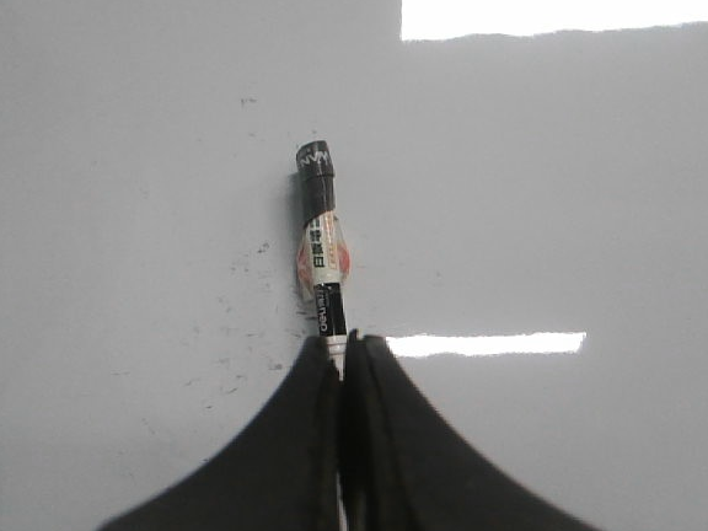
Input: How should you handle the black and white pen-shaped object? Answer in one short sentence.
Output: Grip it gently across its narrow barrel so it doesn't roll or slip.
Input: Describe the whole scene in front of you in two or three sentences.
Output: A black and white pen-shaped object with printed lettering is in front of a pale grey surface, with a small reddish and cream item partly hidden behind it. The surface has scattered dark smudges and marks, and there are bright white areas at the top and near the middle. My dark gripper fingers reach in from the bottom of the view.
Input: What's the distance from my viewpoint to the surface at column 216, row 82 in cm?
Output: About 36.6 cm.
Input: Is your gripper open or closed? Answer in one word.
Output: Closed
